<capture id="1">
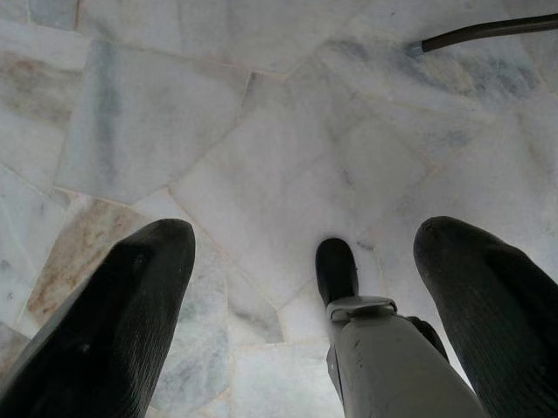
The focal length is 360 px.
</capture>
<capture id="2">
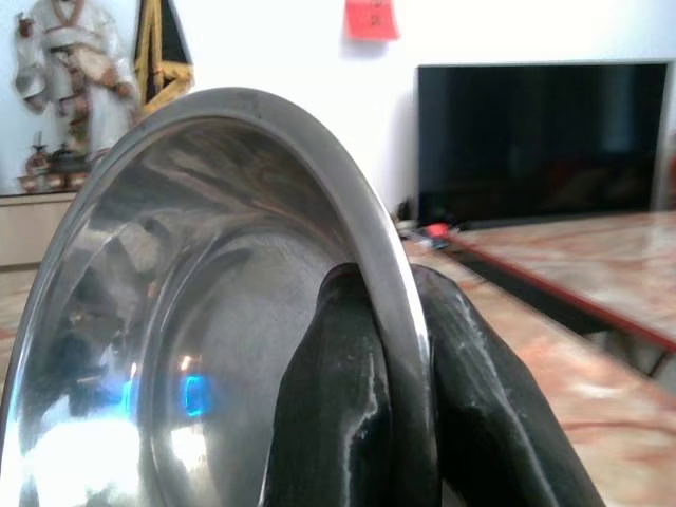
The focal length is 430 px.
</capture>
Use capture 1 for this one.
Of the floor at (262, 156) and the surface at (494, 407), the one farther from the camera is the floor at (262, 156).
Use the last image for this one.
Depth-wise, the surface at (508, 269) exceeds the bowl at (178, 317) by 682 mm.
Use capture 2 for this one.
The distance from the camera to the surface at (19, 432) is 147 mm.
